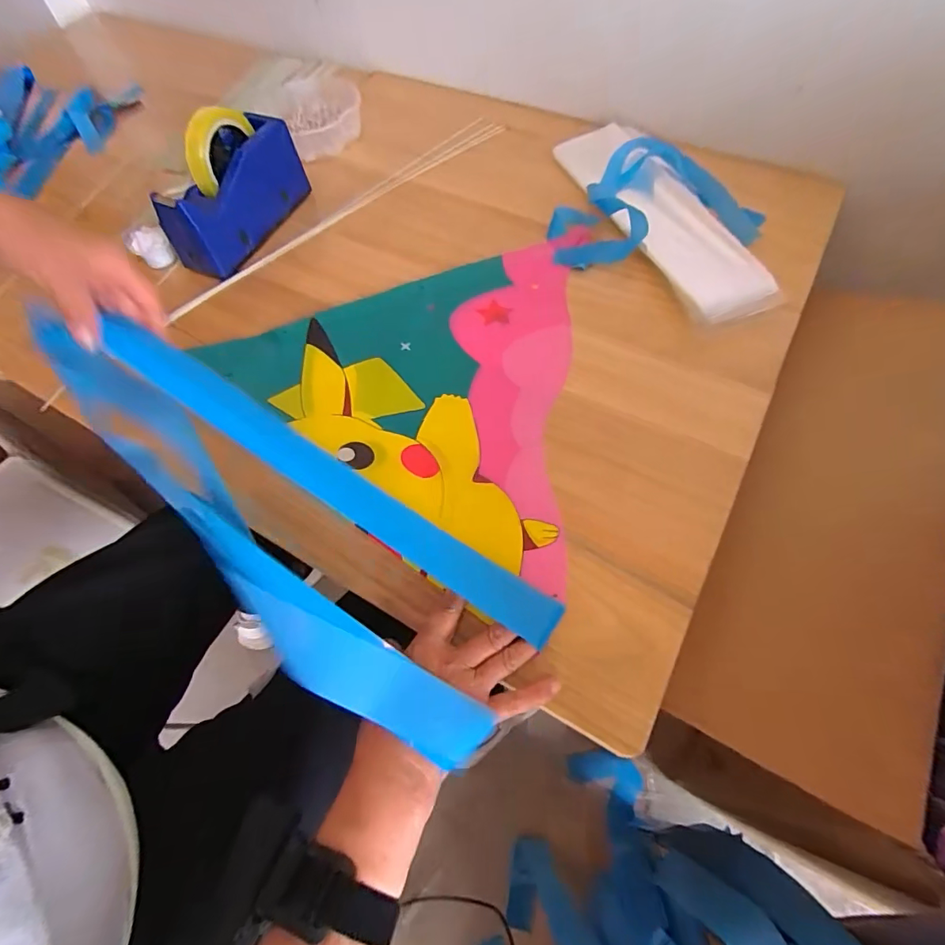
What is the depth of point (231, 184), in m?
0.563
